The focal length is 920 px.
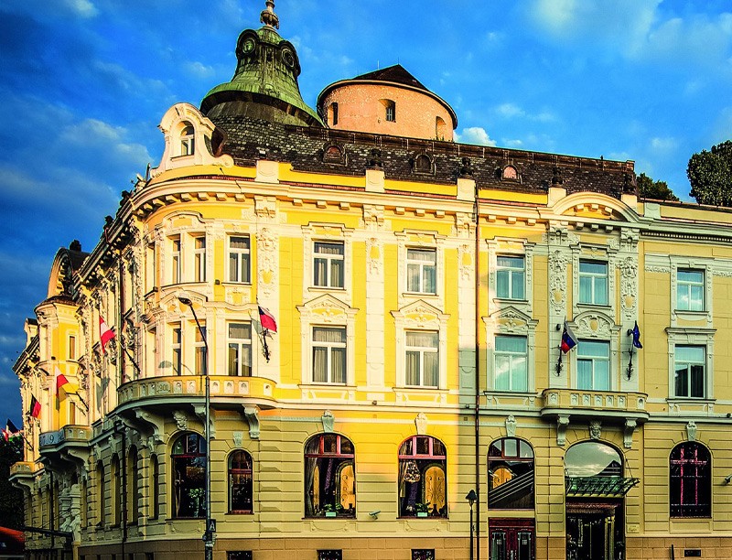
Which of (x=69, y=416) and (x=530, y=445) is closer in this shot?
(x=530, y=445)

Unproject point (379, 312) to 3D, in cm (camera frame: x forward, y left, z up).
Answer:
(3897, -56, -137)

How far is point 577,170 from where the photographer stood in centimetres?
4372

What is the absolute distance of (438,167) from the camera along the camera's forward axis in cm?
4222

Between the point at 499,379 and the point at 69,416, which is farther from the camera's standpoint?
the point at 69,416

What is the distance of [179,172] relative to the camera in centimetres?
3884

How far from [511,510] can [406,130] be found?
20.8 meters

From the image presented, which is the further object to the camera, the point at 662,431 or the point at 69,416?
the point at 69,416

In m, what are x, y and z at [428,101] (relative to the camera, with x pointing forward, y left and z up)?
(50.00, -3.40, 9.70)

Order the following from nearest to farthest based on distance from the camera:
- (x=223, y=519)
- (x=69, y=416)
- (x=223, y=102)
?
(x=223, y=519) < (x=223, y=102) < (x=69, y=416)

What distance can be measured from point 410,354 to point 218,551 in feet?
36.7

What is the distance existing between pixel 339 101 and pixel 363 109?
5.06ft

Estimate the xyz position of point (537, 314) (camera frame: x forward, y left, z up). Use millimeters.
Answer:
(40469, -7530, -1506)

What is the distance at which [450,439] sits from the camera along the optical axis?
3878cm

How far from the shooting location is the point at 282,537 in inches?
1431

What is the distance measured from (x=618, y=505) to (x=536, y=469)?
4.12m

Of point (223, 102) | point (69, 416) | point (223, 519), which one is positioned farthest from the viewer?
point (69, 416)

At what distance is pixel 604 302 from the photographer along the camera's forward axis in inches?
1625

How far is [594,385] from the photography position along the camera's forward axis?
4088cm

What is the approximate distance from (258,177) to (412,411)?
11.6 metres

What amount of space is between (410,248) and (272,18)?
57.9 ft

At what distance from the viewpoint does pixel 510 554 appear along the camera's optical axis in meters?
38.8

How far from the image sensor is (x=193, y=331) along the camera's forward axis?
37.8 meters
